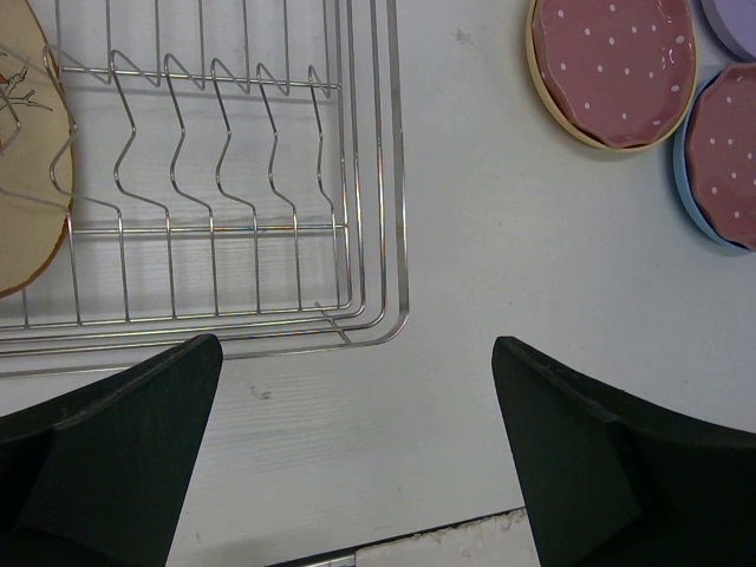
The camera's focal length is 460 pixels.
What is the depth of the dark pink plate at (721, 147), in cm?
47.1
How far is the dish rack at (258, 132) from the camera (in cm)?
34.9
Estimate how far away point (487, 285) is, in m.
0.420
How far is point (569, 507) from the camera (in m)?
0.093
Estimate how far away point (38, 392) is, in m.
0.320
